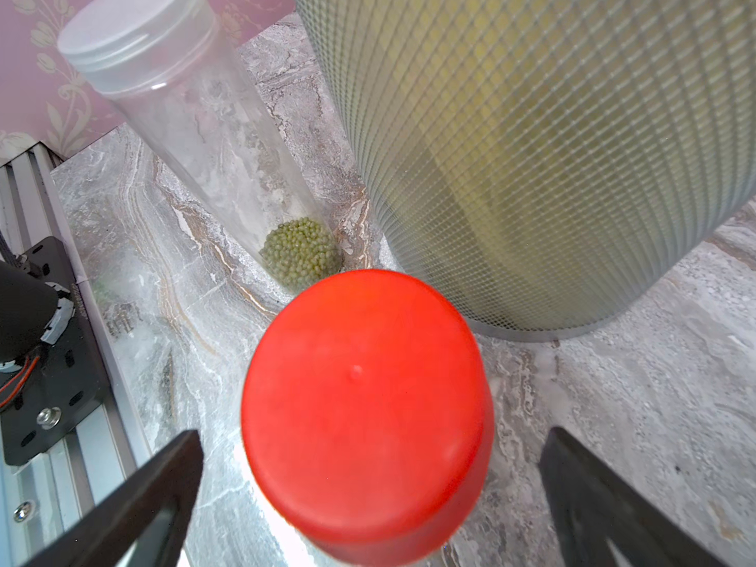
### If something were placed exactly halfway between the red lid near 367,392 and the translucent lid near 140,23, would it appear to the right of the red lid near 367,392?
no

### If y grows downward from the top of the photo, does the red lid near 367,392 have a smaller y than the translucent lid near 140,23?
no

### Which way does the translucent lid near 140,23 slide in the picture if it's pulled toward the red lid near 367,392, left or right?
right

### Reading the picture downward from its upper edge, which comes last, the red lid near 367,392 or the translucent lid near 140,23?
the red lid

